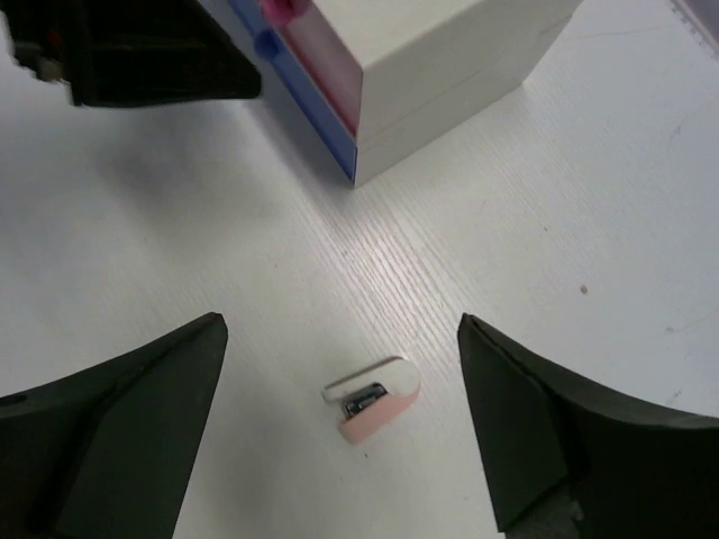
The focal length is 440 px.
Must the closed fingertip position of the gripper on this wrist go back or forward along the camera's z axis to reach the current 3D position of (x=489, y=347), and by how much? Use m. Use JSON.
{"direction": "back", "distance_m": 0.029}

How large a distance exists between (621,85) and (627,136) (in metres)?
0.045

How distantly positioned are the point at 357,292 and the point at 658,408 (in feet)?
0.854

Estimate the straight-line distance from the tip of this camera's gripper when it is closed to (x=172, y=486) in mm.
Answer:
68

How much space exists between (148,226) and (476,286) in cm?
25.4

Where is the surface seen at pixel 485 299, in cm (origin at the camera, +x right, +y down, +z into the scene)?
(9.6, 1.8, 33.7)

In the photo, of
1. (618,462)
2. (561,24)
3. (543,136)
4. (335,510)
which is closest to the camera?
(618,462)

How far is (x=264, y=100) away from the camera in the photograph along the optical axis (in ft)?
1.148

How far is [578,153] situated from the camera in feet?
1.167

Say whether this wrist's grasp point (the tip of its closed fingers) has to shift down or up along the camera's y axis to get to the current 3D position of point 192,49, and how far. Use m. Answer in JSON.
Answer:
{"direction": "up", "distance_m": 0.119}

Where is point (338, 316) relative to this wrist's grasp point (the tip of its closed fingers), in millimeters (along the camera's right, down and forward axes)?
(-10, 13, 180)

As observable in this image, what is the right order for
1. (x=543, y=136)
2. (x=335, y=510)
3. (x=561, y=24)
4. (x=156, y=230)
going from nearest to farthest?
(x=561, y=24) < (x=335, y=510) < (x=156, y=230) < (x=543, y=136)

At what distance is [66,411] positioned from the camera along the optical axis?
0.071 metres

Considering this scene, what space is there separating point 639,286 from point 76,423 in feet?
1.252

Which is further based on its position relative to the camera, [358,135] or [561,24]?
[561,24]

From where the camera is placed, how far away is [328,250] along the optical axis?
336 millimetres

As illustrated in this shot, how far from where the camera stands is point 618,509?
0.064 meters

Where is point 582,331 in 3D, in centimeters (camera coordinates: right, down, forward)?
(17.1, 4.3, 33.7)

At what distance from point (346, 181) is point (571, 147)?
18.6cm

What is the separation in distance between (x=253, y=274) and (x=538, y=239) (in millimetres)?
223

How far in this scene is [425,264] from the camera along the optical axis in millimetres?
338

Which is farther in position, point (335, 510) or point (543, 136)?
point (543, 136)

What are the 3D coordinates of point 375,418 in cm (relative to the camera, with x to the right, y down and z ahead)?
(1.1, 9.7, 29.9)

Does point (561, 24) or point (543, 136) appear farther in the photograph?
point (543, 136)

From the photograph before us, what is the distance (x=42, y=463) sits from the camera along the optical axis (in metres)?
0.065

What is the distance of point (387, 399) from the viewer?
30.0 centimetres

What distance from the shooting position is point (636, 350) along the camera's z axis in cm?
33.7
